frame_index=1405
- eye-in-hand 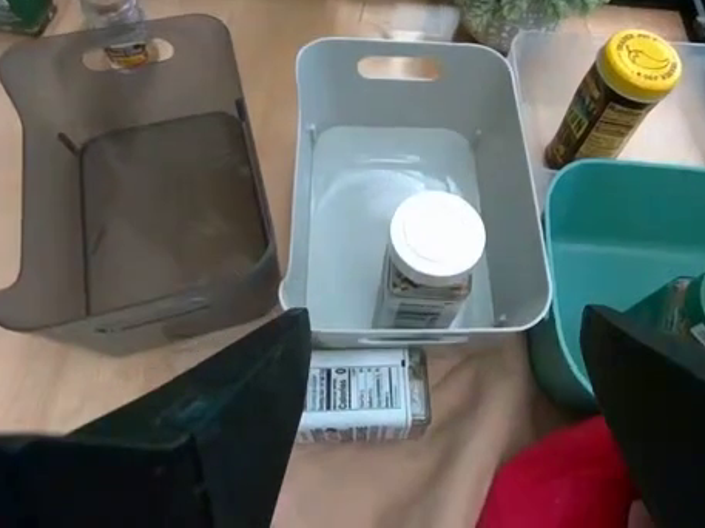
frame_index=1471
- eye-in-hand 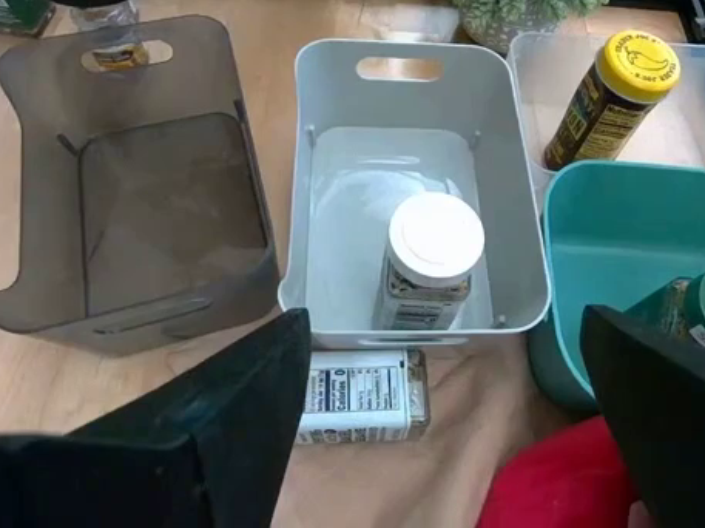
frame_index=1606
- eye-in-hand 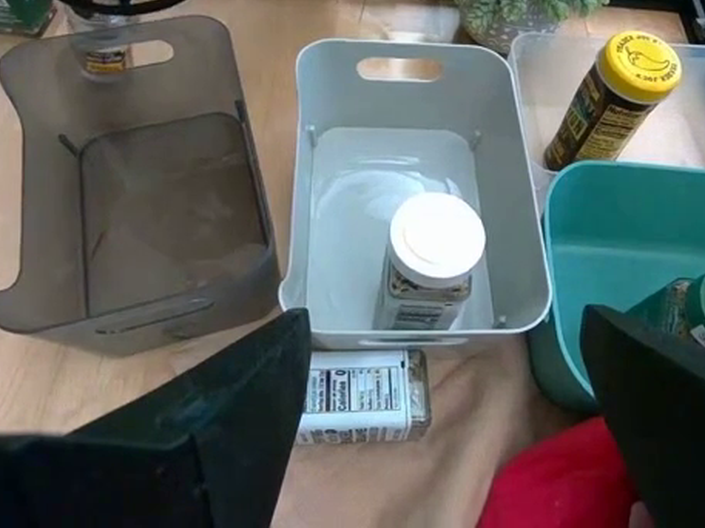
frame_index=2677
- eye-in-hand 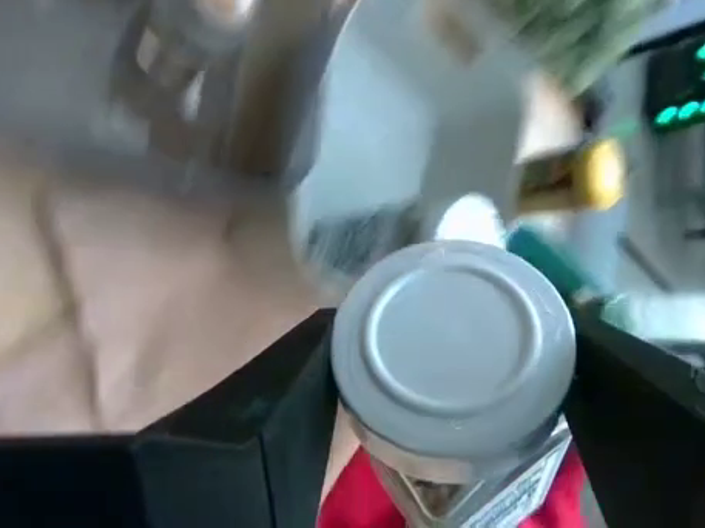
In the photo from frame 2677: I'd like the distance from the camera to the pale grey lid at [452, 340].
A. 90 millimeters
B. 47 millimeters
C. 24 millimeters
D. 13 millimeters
A
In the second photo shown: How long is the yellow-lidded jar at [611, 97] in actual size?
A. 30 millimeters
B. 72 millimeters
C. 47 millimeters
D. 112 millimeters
D
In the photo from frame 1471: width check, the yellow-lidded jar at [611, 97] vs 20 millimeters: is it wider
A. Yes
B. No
A
